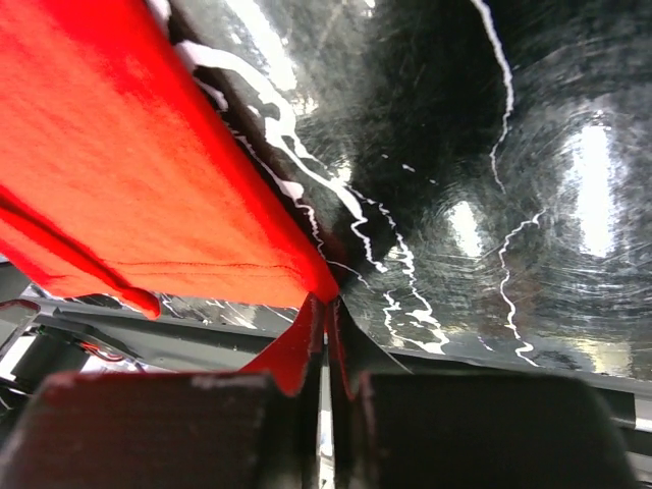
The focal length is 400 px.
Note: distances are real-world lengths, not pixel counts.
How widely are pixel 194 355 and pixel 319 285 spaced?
257 millimetres

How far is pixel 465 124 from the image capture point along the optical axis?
0.071m

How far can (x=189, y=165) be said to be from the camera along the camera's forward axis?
100mm

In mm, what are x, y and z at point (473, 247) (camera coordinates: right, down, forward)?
(36, 0, 100)

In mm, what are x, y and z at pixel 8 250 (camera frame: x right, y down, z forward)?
(-190, 1, 233)

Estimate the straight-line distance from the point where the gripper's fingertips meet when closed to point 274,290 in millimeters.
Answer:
20

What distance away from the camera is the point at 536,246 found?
9.2 cm

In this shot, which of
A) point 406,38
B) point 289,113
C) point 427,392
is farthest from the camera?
point 289,113

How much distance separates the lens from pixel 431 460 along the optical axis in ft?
0.097

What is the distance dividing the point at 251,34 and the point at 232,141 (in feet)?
0.093

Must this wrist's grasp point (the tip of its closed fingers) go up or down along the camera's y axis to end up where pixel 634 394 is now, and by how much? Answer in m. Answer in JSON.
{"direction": "down", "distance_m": 0.033}

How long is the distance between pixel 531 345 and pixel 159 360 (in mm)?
398

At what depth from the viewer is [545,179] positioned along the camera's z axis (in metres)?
0.075

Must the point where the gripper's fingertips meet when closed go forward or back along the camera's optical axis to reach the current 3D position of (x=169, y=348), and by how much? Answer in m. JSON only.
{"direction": "forward", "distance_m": 0.212}

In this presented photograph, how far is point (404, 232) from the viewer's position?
0.104 meters

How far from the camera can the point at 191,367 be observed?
0.404m

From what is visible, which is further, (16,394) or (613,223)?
(16,394)

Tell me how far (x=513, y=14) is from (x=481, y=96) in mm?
13

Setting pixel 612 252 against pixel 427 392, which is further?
pixel 612 252

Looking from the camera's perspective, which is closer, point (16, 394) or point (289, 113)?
point (289, 113)

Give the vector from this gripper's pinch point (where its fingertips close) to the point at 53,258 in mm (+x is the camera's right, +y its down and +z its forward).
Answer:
(-147, -14, 63)

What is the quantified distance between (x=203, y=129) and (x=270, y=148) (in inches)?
0.60

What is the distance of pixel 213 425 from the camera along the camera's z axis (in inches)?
1.23

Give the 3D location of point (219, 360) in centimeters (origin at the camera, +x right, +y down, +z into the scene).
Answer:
(-9.1, 9.1, 32.7)

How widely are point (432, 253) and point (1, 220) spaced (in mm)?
194

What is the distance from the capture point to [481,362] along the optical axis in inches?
6.30

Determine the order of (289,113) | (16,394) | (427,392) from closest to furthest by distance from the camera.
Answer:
(427,392) < (289,113) < (16,394)
